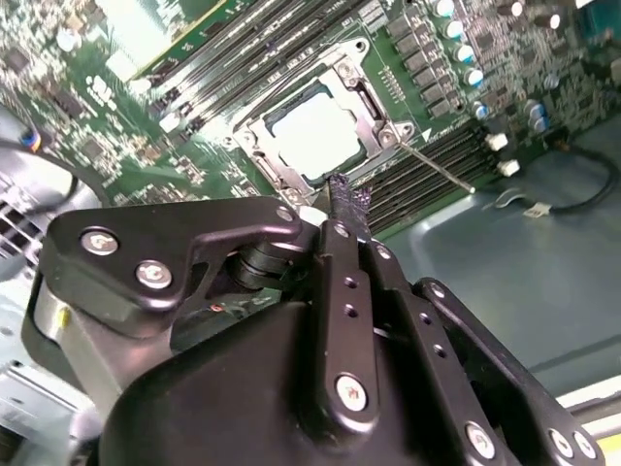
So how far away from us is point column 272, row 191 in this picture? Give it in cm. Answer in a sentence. The z-distance from the camera to point column 272, row 191 is 25.6 cm.
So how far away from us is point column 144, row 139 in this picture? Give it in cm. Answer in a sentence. The z-distance from the camera to point column 144, row 139 is 23.6 cm.
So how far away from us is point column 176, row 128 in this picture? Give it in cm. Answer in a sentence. The z-distance from the camera to point column 176, row 128 is 22.2 cm.
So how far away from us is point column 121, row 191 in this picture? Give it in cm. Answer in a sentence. The z-distance from the camera to point column 121, row 191 is 25.5 cm.
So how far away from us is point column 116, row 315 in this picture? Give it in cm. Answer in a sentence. The z-distance from the camera to point column 116, row 315 is 6.7 cm.
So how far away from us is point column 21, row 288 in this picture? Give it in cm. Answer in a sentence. The z-distance from the camera to point column 21, row 288 is 19.4 cm.
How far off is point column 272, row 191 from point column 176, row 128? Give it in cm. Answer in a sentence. A straight line from point column 176, row 128 to point column 272, row 191 would be 7.1 cm long.
